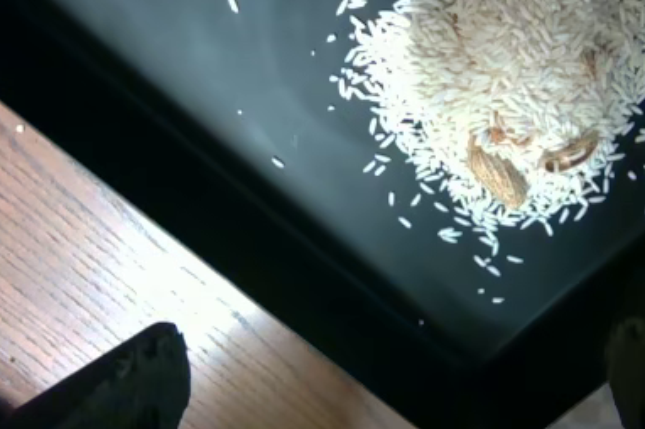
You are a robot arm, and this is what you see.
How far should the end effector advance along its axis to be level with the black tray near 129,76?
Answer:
0.121 meters forward.
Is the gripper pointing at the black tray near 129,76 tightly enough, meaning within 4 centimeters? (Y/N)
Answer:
N
